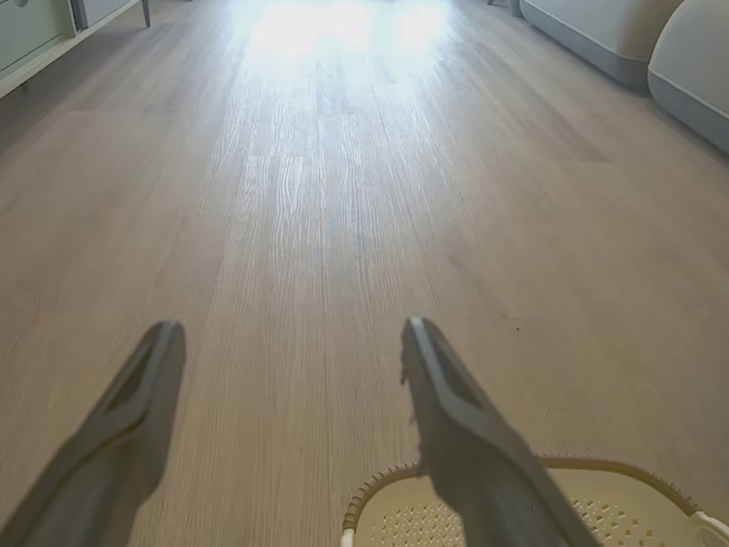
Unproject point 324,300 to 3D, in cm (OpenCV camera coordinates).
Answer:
(-6.9, 4.5, 89.6)

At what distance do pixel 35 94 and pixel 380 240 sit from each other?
132.1 cm

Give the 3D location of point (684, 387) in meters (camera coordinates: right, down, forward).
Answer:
(0.437, 0.157, 0.791)

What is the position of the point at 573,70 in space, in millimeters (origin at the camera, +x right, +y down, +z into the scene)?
(745, -732, 2031)

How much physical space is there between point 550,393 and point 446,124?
980mm

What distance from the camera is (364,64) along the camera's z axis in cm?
201.6

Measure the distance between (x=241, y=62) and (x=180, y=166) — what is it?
0.891 m

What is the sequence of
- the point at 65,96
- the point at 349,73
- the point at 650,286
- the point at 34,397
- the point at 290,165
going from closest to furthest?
the point at 34,397
the point at 650,286
the point at 290,165
the point at 65,96
the point at 349,73

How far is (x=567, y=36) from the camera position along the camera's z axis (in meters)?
2.172

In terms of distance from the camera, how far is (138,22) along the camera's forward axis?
8.023 ft

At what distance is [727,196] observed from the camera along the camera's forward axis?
1275 mm

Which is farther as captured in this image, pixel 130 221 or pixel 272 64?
pixel 272 64

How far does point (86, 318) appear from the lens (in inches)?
32.31

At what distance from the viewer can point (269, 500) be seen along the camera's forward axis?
1.987ft

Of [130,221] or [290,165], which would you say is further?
[290,165]

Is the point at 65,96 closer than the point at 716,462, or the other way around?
the point at 716,462

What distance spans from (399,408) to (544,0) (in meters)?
2.195

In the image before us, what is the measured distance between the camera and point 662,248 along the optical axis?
1084 mm

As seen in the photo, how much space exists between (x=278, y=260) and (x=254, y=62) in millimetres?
1294

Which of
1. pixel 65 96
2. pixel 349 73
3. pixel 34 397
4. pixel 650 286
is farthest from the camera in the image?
pixel 349 73

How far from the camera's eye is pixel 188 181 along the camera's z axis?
121.5cm

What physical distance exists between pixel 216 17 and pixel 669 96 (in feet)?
6.524

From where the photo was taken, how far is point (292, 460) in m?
0.652
